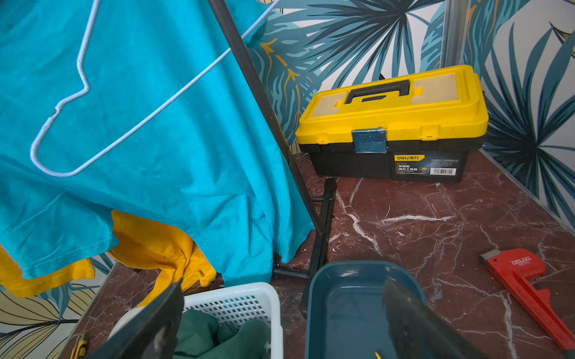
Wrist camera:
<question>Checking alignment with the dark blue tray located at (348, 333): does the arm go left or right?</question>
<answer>Going by the photo, right.</answer>
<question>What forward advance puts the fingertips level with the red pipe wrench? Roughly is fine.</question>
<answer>15 cm along the approach axis.</answer>
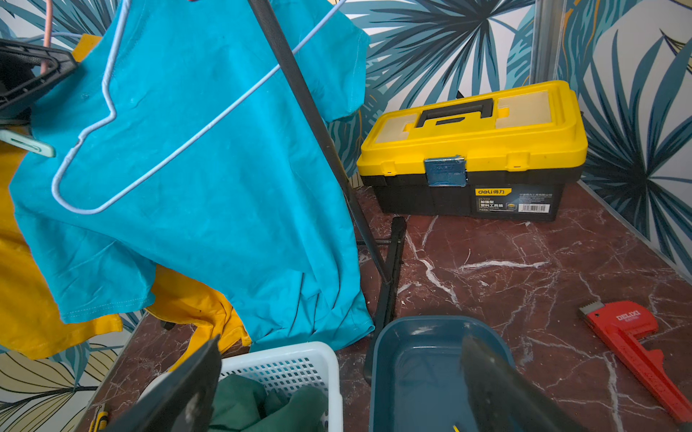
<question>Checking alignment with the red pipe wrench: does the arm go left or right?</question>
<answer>Going by the photo, right.</answer>
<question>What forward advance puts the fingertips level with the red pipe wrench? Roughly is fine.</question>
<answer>15 cm along the approach axis.</answer>
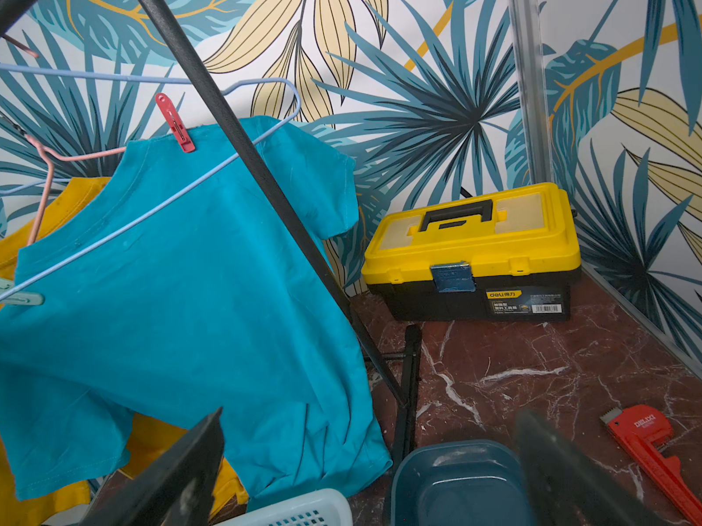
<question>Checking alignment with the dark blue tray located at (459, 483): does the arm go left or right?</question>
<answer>Going by the photo, right.</answer>
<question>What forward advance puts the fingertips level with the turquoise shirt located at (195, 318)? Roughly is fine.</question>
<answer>25 cm along the approach axis.</answer>
